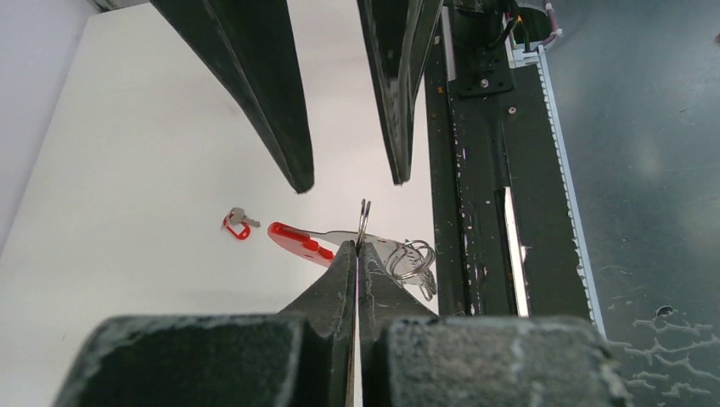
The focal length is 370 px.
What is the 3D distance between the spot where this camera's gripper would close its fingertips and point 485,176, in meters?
0.342

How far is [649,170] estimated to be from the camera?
0.407 m

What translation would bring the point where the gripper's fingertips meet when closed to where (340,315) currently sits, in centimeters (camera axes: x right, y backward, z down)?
(-0.3, 7.3, 0.5)

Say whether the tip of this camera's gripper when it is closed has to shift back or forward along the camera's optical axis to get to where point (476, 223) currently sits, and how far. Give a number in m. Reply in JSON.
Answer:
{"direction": "forward", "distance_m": 0.284}

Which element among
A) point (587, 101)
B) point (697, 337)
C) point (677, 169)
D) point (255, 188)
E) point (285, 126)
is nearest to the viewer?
point (285, 126)

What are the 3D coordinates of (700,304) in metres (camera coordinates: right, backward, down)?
(0.330, -0.353, 0.097)

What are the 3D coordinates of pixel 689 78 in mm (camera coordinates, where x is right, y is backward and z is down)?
(392, -433, -152)

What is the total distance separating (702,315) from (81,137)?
917mm

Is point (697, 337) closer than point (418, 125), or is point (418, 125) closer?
point (697, 337)

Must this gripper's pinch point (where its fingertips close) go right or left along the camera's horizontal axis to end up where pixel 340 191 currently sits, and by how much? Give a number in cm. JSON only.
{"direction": "left", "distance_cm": 2.7}

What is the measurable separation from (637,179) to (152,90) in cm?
75.2

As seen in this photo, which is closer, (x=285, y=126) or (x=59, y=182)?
(x=285, y=126)

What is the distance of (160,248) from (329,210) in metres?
0.260

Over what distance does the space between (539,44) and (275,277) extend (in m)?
0.474

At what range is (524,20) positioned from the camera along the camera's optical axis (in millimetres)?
514

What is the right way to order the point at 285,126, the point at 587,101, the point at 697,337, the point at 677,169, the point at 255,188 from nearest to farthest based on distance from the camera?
the point at 285,126 → the point at 697,337 → the point at 677,169 → the point at 587,101 → the point at 255,188

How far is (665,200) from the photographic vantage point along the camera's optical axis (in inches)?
15.45

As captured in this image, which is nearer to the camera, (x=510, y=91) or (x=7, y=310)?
(x=510, y=91)

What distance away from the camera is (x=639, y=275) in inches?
14.69

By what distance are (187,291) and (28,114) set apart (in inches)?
19.49

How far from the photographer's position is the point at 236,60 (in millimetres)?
96

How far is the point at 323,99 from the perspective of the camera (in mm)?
556

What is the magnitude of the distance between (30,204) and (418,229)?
663 mm

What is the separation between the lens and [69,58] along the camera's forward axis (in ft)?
2.429

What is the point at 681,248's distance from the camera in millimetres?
373

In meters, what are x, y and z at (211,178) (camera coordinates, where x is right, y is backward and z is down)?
(-0.228, -0.552, -0.040)

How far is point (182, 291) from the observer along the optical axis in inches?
19.56
